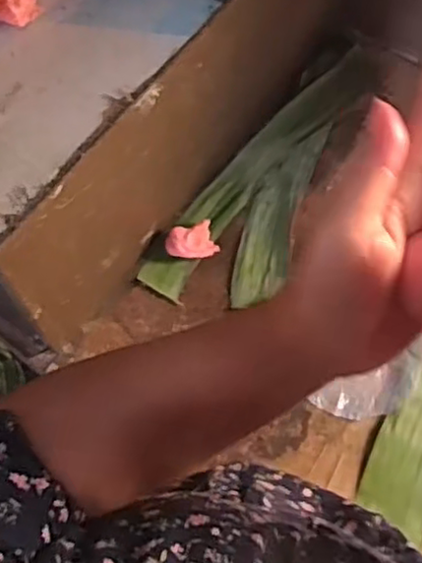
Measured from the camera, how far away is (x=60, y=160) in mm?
463

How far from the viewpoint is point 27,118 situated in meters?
0.477

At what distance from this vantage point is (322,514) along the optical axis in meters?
0.480

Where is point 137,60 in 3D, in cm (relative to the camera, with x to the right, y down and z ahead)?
(-5.7, -17.0, 49.6)

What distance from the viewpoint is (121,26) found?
1.656 feet

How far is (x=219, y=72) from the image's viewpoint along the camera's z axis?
0.571 metres

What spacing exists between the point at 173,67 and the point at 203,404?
0.930 ft

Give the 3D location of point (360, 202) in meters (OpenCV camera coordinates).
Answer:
(0.061, -0.033, 0.274)

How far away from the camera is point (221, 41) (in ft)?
1.766

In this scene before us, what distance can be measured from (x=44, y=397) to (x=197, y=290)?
0.359 metres

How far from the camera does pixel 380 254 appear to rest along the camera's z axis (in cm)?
27.8

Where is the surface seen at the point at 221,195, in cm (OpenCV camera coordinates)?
(1.1, -9.6, 72.4)

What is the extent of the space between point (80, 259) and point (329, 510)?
27.3 cm

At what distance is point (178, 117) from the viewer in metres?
0.554

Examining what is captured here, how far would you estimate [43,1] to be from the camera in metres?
0.513

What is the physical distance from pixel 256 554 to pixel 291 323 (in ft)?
0.355
